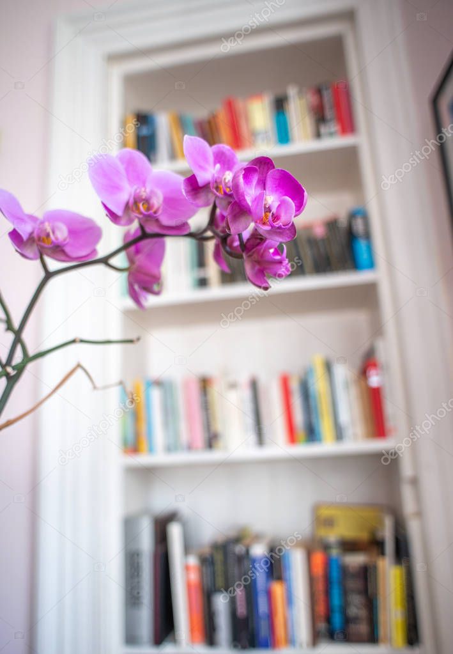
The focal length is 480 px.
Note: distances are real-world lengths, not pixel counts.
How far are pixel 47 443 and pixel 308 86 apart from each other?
4.64ft

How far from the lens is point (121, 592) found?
122 cm

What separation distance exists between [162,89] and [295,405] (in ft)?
3.77

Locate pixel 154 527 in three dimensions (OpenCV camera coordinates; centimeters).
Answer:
(-19, 52, 125)

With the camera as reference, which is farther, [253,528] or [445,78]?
[253,528]

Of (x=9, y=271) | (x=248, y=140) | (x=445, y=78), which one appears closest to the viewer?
(x=445, y=78)

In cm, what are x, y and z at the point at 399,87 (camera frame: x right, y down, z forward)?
(44, -61, 124)

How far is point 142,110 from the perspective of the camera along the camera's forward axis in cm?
170

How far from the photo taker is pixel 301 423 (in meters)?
1.27

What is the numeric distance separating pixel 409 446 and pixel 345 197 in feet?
2.89

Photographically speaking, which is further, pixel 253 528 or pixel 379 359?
pixel 253 528

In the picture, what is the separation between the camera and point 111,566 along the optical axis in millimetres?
1204

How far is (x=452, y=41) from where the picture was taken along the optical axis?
3.50 ft

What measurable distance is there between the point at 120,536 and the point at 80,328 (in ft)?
1.80

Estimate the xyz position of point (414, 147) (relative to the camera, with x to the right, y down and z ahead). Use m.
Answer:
(0.47, -0.45, 1.20)

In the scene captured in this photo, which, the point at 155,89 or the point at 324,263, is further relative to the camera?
the point at 155,89

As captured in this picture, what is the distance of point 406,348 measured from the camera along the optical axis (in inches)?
44.4

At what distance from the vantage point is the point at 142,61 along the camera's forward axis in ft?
4.91

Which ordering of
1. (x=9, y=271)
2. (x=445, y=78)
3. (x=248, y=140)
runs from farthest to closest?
1. (x=248, y=140)
2. (x=9, y=271)
3. (x=445, y=78)

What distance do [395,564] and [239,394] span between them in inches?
21.5

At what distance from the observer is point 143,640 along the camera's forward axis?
120 centimetres

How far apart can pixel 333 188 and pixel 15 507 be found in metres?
1.32

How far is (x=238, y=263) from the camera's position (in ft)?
4.51
